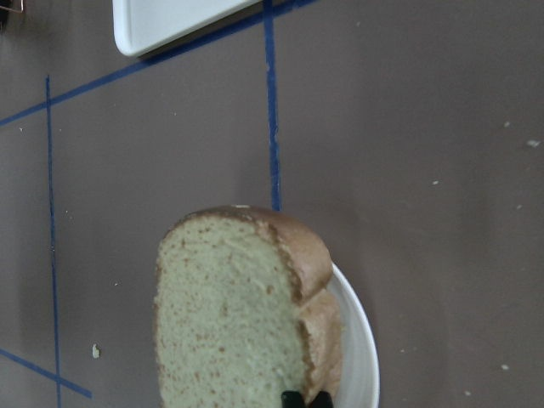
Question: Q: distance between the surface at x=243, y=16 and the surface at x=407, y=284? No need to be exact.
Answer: 264 mm.

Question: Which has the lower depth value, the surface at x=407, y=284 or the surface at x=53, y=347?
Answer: The surface at x=407, y=284.

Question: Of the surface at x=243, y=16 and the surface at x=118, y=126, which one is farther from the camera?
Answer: The surface at x=118, y=126.

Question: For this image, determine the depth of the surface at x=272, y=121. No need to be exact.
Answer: 333 mm.

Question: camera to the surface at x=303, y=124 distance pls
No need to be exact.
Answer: 315 mm.

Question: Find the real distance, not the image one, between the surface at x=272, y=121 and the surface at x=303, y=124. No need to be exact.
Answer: 32 mm.

